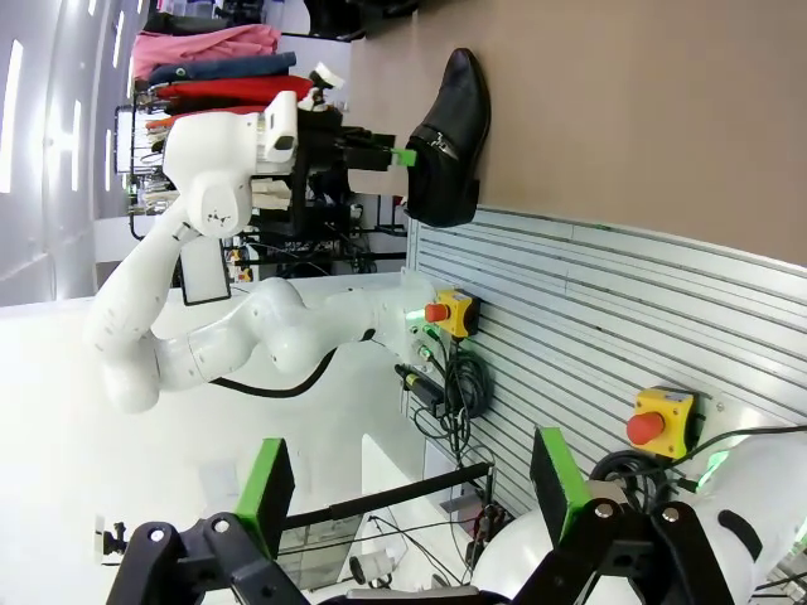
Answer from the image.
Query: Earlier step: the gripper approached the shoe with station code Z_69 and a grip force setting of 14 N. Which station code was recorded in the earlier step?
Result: Station code Z_69
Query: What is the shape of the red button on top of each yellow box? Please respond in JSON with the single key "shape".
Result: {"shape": "round"}
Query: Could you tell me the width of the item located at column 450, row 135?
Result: Close to 10.4 cm.
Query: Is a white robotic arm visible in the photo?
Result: Yes, a white robotic arm is visible.
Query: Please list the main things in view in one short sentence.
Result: The view includes a black shoe, white robotic arms, yellow boxes with red buttons, black cables, hanging clothes, a brown surface and a ribbed metal panel.
